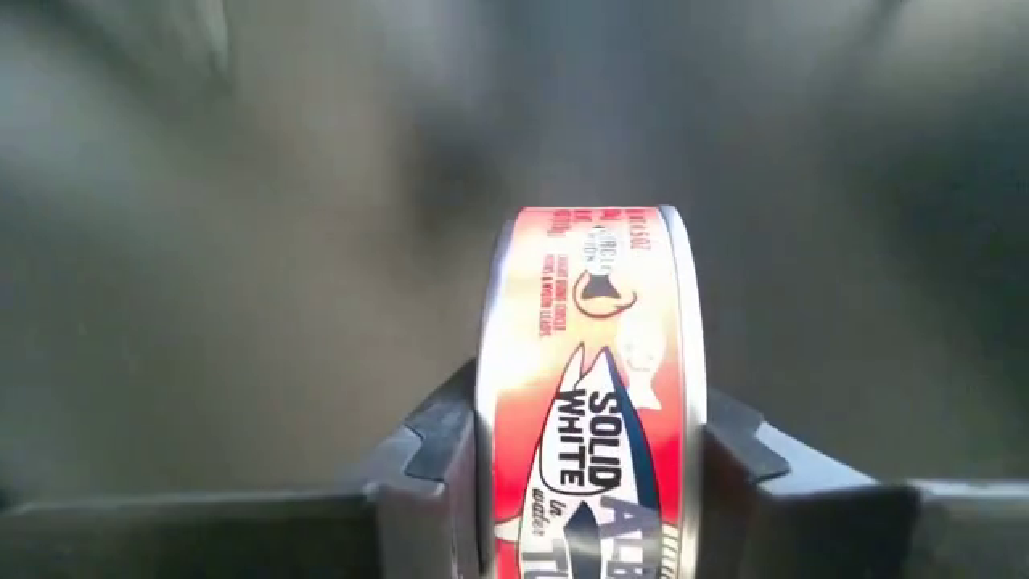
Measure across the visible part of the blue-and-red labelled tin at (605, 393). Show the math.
Physical size ≈ 3.5 cm
Endpoints: (476, 393), (705, 393)
Apparent size = 705 - 476 = 229 px
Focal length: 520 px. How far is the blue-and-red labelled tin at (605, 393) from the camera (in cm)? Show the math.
Depth = focal length * physical size / apparent size = 520 * 3.5 / 229 = 7.9 cm
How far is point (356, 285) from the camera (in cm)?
23.1
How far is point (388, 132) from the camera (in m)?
0.245
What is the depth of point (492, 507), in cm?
7.9
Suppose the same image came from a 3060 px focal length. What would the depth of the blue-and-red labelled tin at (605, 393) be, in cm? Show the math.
Depth = focal length * physical size / apparent size = 3060 * 3.5 / 229 = 46.8 cm
